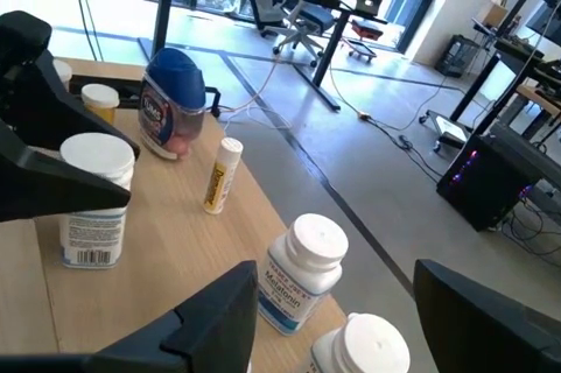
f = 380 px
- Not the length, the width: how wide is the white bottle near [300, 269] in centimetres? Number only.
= 4.8
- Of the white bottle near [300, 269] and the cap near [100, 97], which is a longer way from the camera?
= cap
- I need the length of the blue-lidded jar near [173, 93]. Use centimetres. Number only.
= 9.7
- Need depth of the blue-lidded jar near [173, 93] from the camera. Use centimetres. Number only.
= 32.4
